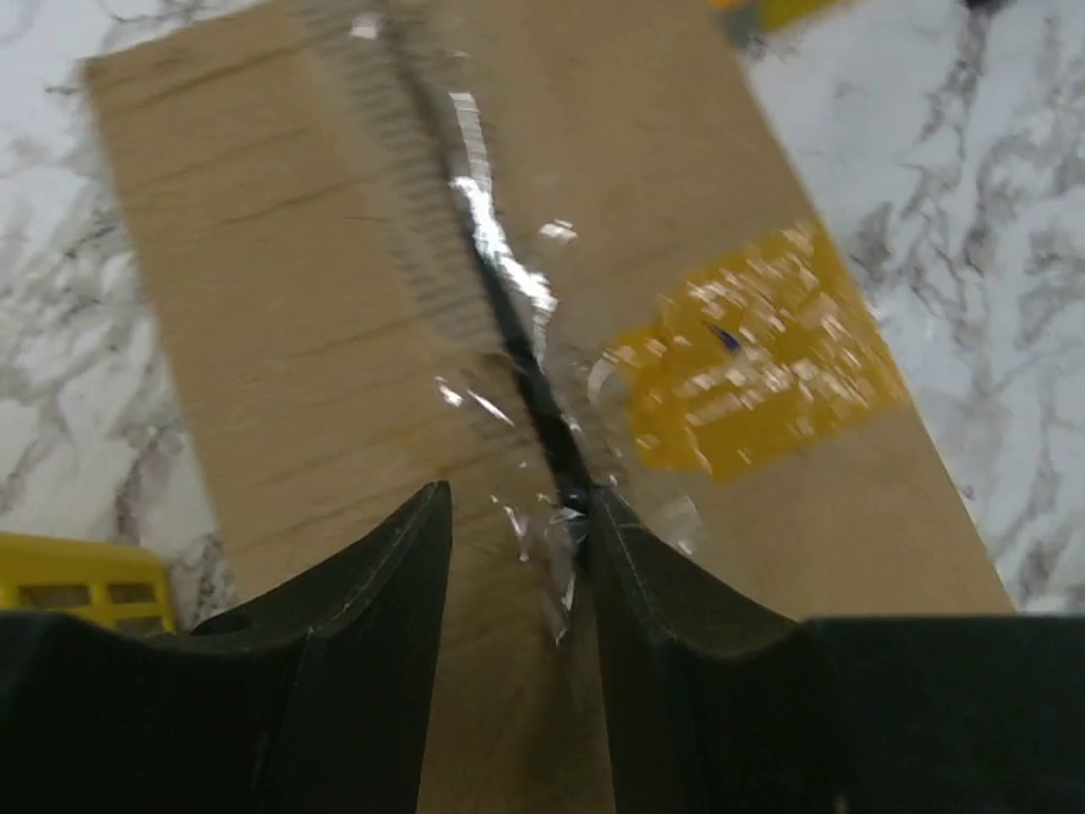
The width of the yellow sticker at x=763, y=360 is 6.1 centimetres.
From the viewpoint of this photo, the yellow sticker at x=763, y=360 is 15.1 centimetres away.
